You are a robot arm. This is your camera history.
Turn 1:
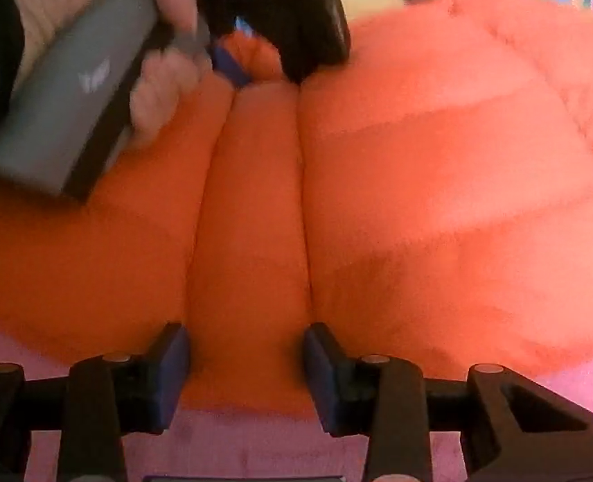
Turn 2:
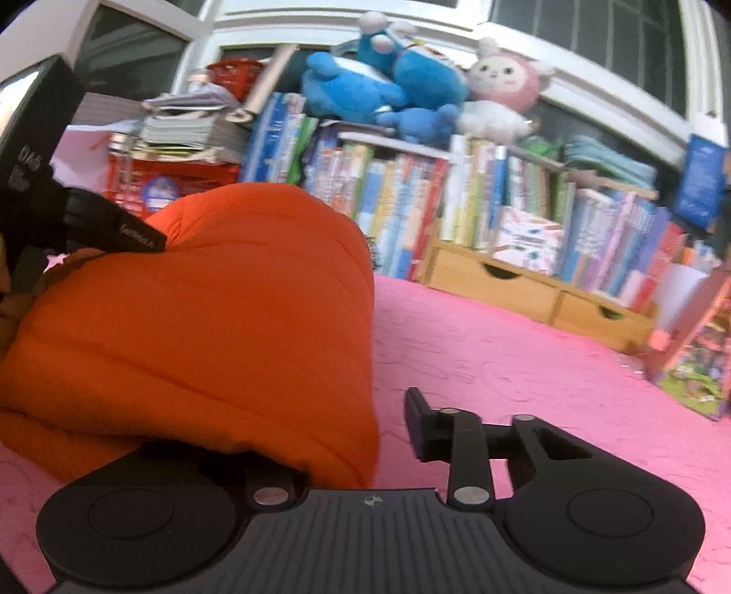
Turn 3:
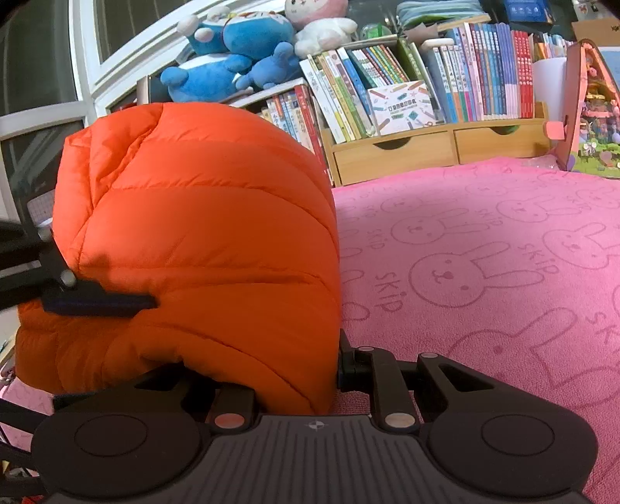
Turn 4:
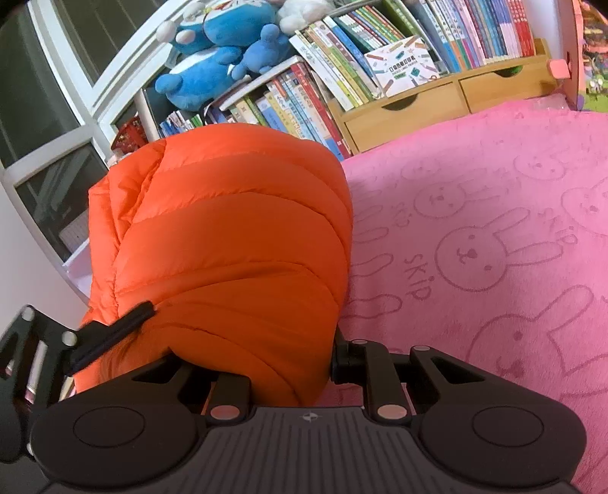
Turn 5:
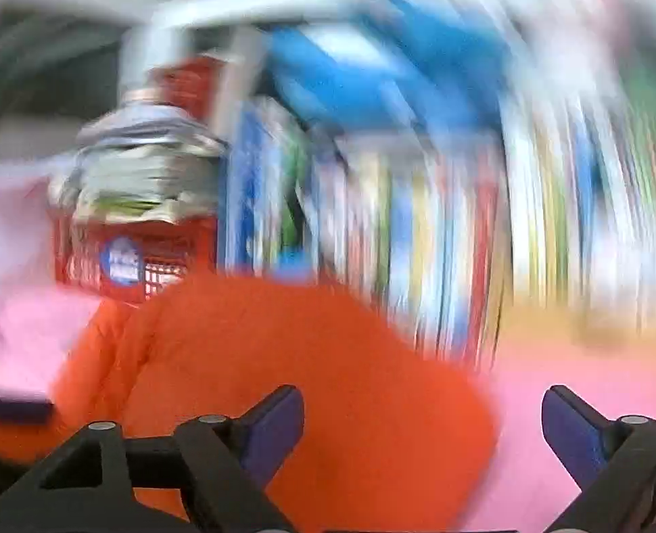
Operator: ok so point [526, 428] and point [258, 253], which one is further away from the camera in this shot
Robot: point [258, 253]
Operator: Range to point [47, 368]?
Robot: 45.2 cm
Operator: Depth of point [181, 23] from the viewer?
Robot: 95.6 cm
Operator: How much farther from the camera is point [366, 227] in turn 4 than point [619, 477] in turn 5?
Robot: 24.6 cm
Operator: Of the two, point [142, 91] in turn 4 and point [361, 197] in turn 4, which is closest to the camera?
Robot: point [361, 197] in turn 4
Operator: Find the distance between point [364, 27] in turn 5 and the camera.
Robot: 64.5 cm
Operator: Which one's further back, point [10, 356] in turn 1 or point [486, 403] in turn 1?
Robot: point [10, 356] in turn 1
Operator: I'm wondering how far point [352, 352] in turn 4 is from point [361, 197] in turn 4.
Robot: 30.9 cm
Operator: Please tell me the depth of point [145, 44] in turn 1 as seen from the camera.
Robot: 17.4 cm
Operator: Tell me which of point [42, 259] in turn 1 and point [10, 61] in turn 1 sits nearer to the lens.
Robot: point [10, 61] in turn 1
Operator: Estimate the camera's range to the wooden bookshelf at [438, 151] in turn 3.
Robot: 48.3 cm
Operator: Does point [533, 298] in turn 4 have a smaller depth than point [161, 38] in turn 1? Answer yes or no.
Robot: yes
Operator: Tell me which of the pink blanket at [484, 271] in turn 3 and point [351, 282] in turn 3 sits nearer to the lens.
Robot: the pink blanket at [484, 271] in turn 3
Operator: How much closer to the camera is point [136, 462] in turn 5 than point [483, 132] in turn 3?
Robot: 36.0 cm
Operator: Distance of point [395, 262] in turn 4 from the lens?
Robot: 24.1 cm
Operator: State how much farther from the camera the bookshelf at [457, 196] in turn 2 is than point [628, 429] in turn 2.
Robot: 31.3 cm
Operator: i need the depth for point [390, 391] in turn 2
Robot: 26.0 cm
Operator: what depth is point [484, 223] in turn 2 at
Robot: 59.4 cm
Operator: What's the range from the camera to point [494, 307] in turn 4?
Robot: 15.5 cm
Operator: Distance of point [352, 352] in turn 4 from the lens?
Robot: 9.8 cm
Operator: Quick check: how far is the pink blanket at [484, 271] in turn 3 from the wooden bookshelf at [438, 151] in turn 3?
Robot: 37.7 cm
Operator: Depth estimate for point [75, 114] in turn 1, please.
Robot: 15.0 cm
